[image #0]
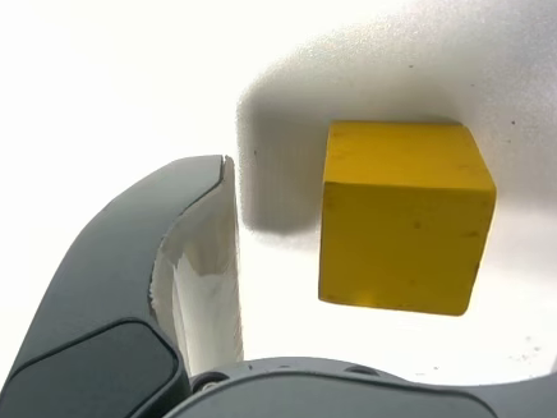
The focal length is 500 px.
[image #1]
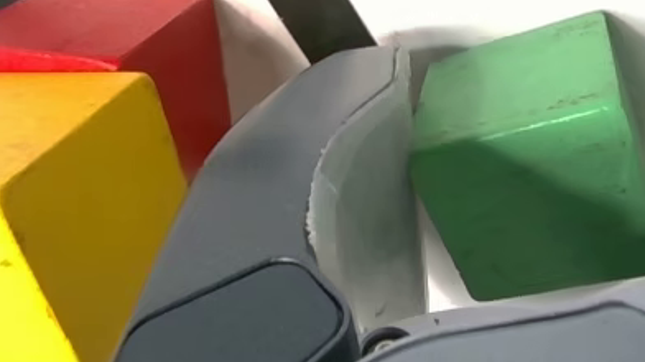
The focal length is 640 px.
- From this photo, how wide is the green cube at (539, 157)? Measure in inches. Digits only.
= 1.5
